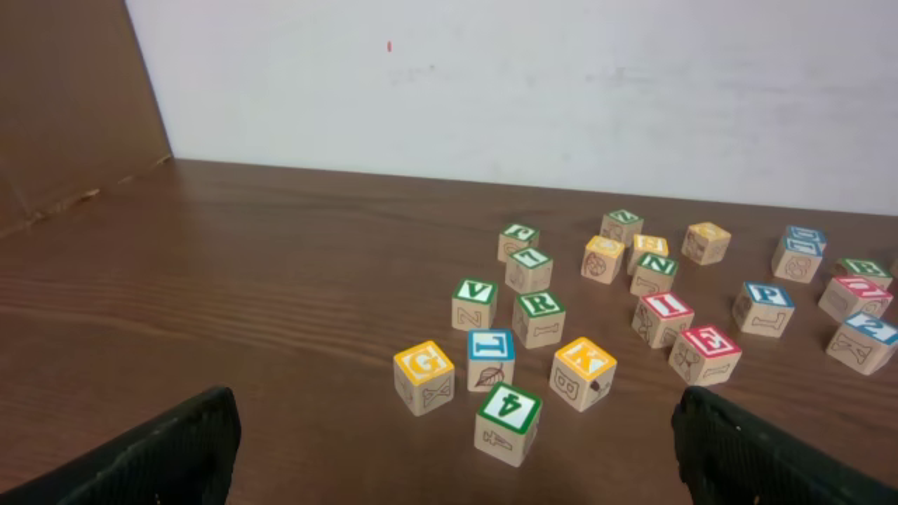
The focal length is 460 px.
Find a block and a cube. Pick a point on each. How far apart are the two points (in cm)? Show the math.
Block: at (584, 365), depth ~ 29.3 cm
Cube: at (507, 420), depth ~ 25.6 cm
Difference in the image plane ~ 5.8 cm
Depth difference = 29.3 - 25.6 = 3.7 cm
Distance = sqrt(difference in the image plane**2 + depth difference**2) = sqrt(5.8**2 + 3.7**2) = 6.9 cm
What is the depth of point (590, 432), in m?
0.28
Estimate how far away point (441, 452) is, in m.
0.27
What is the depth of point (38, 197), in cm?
51.4
